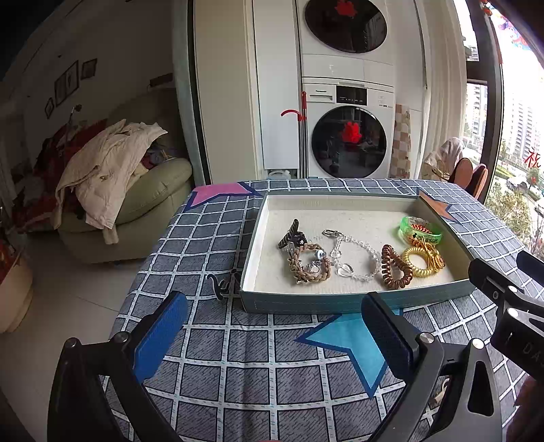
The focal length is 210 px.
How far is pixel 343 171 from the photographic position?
1.276 m

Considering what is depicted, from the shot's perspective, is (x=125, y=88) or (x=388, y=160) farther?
(x=125, y=88)

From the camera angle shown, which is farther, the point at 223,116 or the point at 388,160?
the point at 388,160

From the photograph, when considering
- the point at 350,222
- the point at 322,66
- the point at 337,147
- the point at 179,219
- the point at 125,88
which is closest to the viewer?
the point at 350,222

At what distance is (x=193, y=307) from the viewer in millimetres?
212

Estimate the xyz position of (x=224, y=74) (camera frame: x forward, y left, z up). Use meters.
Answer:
(0.755, 0.234, 0.739)

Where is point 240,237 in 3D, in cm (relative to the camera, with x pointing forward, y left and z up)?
(31.1, 5.1, -0.8)

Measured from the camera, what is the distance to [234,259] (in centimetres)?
27.1

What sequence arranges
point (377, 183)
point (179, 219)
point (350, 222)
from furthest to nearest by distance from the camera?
point (377, 183) → point (179, 219) → point (350, 222)

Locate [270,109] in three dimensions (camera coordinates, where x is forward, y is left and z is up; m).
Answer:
(1.121, 0.022, 0.745)

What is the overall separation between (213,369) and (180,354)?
0.124ft

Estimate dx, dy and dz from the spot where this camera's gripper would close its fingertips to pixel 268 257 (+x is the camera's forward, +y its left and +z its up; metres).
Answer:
(0.138, 0.007, 0.003)

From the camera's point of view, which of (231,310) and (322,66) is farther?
(322,66)

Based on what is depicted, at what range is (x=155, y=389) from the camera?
0.129 meters

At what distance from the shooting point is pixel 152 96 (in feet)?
3.432

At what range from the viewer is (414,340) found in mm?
60

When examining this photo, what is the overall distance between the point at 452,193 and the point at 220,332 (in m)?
0.621

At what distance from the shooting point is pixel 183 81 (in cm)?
77.6

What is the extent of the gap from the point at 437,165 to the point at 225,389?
4.059 ft

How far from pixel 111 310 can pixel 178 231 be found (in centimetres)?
90.0

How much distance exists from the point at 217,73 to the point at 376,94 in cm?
91.8

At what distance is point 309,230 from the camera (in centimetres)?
30.9

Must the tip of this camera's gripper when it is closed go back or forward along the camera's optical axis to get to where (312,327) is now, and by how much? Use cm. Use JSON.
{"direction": "forward", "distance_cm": 5.3}

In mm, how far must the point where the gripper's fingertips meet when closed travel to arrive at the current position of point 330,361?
94

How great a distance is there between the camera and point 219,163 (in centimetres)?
103.1

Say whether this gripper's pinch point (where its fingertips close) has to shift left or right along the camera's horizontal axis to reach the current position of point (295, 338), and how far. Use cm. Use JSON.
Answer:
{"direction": "right", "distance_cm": 2.0}

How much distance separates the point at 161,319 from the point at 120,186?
943 mm
